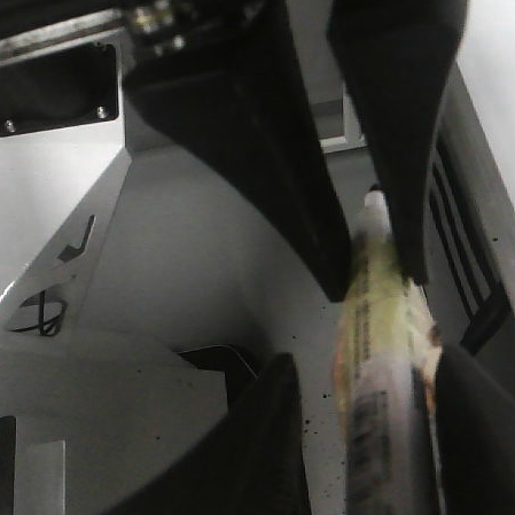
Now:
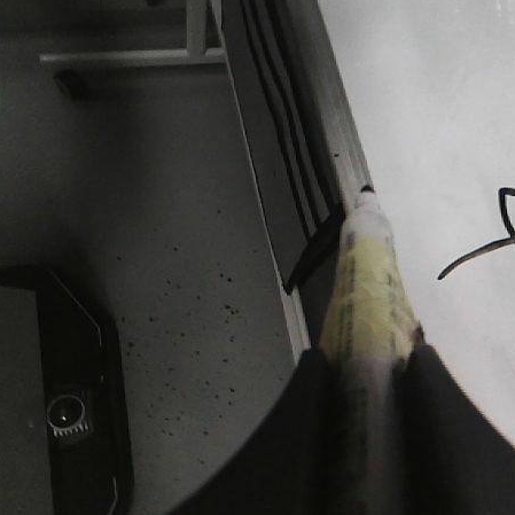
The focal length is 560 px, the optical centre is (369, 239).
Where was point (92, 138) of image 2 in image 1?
[269, 228]
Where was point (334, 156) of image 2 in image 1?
[492, 240]
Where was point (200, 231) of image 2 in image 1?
hidden
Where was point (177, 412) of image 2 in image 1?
hidden
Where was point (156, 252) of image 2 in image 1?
[327, 330]
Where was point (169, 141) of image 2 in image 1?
hidden
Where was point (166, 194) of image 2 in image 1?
hidden
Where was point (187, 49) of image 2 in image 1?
[347, 140]
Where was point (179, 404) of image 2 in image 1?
hidden
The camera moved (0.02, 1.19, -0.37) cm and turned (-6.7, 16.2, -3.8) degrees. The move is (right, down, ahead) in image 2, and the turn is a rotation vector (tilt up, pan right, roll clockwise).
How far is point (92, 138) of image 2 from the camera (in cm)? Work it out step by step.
Same point in image 1: (269, 228)
Lens distortion: small
Without the rotation = (269, 228) rotated by (6.7, -16.2, 3.8) degrees = (93, 144)
Parallax in y = 144 - 138 = 6 px, too small to triangulate
Estimated depth ≈ 111.2 cm
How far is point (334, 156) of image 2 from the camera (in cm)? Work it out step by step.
Same point in image 1: (492, 240)
Lens distortion: small
Without the rotation = (492, 240) rotated by (6.7, -16.2, 3.8) degrees = (334, 177)
Parallax in y = 177 - 156 = 21 px
Pixels from centre = 177 - 239 = -62 px
Depth = (focal length * move down - pixels from centre * move ahead) / parallax = (560 * 1.19 - (-62) * (-0.37)) / 21 = (666.4 - 22.94) / 21 = 643.46 / 21 = 30.6 cm
